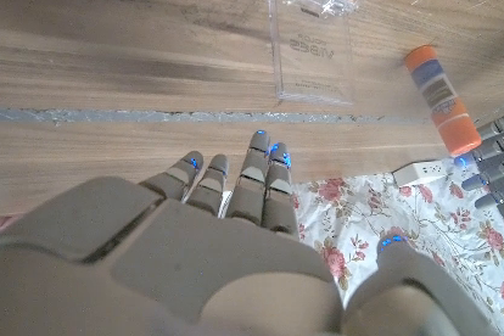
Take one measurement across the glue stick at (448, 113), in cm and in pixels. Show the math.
True size ≈ 10.6 cm
Edge pixels: (416, 48), (467, 151)
Size in pixels = √((467 - 416)² + (151 - 48)²) = 115 px
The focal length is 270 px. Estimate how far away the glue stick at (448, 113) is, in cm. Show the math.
Depth = focal length · true size / size in pixels = 270 · 10.6 / 115 = 24.9 cm
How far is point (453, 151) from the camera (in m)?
0.255
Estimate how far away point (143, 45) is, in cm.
19.3
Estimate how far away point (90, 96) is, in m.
0.224
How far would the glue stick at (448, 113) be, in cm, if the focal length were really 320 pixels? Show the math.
Depth = focal length · true size / size in pixels = 320 · 10.6 / 115 = 29.5 cm
